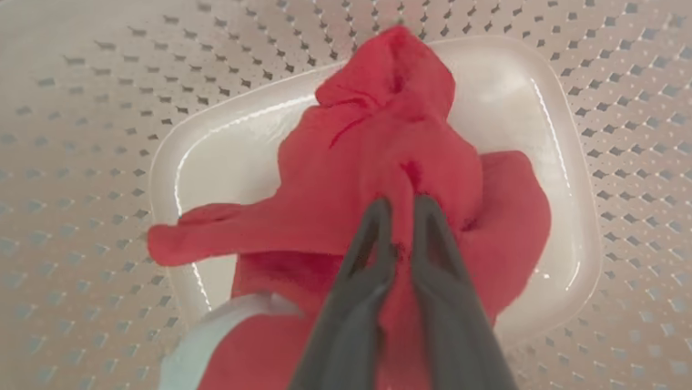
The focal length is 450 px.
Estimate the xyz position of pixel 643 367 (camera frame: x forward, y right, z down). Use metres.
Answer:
(0.201, 0.144, 0.085)

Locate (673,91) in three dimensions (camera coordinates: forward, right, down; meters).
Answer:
(0.174, 0.141, -0.045)

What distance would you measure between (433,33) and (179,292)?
0.629 ft

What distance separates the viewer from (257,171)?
10.97 inches

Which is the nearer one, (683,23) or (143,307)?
(683,23)

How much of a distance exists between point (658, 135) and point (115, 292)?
10.36 inches

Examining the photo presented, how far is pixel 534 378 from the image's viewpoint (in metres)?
0.240

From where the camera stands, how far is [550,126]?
265mm

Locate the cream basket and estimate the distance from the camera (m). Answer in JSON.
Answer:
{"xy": [652, 143], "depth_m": 0.197}

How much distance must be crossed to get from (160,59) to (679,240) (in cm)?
24.9

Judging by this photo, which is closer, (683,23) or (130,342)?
(683,23)

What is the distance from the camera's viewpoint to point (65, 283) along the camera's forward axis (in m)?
0.201

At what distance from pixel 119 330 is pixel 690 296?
10.37 inches

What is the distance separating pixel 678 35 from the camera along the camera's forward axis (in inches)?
6.21

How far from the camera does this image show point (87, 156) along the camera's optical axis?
216 mm

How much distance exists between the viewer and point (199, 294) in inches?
10.37

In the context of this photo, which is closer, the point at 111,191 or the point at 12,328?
the point at 12,328

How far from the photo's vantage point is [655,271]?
8.38 inches
